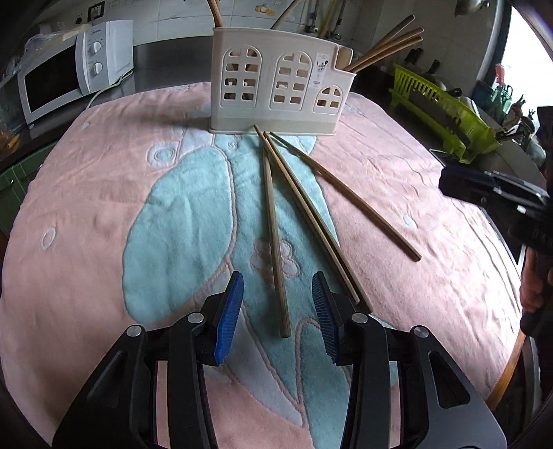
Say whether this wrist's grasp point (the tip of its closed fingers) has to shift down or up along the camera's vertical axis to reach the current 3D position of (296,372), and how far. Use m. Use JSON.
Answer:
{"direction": "down", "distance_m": 0.062}

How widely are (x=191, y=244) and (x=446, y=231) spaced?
30.3cm

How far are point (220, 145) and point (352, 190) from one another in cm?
16.3

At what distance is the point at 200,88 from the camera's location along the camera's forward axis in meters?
0.371

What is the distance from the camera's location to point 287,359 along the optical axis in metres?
0.118

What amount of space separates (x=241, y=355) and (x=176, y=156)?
8.23 inches

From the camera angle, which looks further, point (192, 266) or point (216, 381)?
point (192, 266)

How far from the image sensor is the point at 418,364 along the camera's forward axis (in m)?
0.048

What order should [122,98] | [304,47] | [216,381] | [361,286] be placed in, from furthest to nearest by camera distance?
1. [122,98]
2. [304,47]
3. [361,286]
4. [216,381]

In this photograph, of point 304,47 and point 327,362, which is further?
point 304,47

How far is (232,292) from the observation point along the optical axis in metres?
0.101

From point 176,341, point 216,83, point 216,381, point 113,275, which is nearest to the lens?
point 176,341

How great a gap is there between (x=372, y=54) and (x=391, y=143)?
0.622ft

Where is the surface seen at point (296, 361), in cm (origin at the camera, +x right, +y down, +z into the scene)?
(1.1, 9.0, 11.8)

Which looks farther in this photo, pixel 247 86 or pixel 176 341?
pixel 247 86

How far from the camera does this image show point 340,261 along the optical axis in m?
0.167

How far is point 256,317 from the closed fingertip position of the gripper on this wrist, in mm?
32

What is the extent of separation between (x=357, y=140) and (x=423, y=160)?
6.29 inches

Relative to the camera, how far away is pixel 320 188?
0.223 meters

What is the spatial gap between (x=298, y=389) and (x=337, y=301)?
7.3cm

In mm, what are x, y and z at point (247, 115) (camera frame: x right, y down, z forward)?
(-40, -138, 247)

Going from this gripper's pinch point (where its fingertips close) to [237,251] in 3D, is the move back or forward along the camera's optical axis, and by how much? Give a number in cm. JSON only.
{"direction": "forward", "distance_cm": 2.9}

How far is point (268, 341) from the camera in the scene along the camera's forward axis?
0.124 meters

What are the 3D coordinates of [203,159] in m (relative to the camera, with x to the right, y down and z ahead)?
(-0.083, -0.071, 0.218)

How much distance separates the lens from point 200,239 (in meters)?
0.159

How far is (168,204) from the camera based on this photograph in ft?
0.564

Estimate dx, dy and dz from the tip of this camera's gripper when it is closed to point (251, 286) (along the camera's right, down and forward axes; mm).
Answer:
(-19, 10, 15)
